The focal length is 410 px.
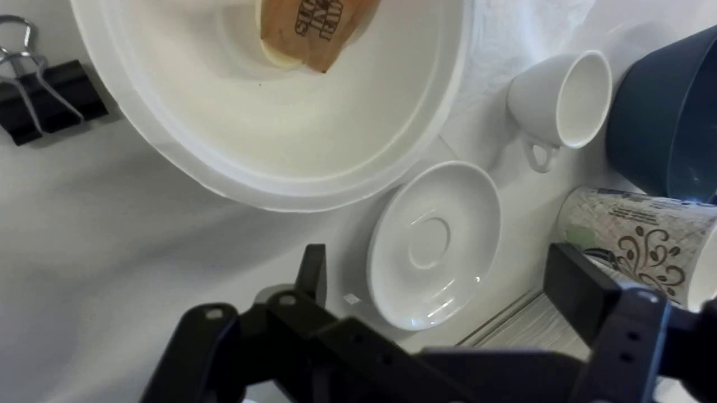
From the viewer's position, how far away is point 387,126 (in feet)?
0.681

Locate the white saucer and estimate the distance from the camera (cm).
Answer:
(434, 246), 29.7 cm

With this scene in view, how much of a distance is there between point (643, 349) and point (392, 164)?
12.7 cm

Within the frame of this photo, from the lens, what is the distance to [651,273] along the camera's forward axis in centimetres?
32.2

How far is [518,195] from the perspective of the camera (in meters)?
0.344

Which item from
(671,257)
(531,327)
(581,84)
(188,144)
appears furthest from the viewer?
(531,327)

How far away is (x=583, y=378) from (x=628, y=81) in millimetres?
389

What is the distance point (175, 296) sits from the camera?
0.204m

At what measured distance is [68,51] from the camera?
0.154m

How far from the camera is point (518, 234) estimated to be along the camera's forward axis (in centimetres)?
36.0

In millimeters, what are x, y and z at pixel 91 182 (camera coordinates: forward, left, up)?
(170, 112, 9)

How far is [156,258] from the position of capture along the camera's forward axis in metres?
0.194

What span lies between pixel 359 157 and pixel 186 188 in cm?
8.3

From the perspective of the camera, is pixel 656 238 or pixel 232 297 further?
pixel 656 238

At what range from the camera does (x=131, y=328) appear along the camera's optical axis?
196mm

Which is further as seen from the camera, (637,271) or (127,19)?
(637,271)

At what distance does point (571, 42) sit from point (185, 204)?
0.307 metres

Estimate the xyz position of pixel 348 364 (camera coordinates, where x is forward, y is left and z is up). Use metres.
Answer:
(0.084, 0.003, -0.033)
